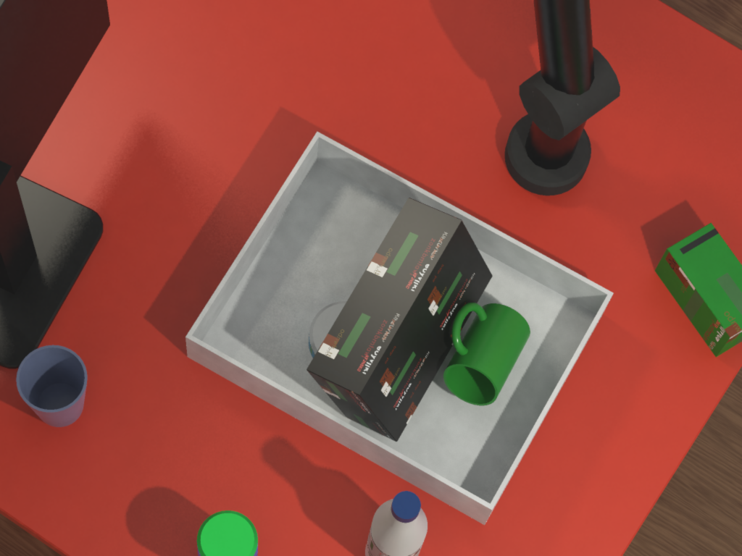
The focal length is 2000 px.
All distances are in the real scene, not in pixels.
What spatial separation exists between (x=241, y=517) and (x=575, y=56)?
24.50 inches

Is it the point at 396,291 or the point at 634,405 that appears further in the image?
the point at 634,405

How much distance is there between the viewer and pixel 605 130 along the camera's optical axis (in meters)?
2.483

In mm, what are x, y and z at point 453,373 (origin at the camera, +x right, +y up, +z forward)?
(96, -111, 2316)

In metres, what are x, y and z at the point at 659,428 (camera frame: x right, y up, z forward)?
(0.341, -0.178, 2.354)

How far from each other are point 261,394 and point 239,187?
10.66 inches

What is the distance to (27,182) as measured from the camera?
7.883 feet

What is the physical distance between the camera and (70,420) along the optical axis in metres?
2.294

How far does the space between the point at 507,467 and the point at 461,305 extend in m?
0.198

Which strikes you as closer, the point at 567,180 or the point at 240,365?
the point at 240,365

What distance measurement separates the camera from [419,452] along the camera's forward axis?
232.3 cm

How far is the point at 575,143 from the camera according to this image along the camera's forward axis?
93.53 inches

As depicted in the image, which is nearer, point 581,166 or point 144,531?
point 144,531

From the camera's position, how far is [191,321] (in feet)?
7.761

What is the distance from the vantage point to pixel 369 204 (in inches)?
95.54

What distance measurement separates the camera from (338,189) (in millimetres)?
2431

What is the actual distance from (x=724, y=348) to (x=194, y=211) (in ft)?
2.153
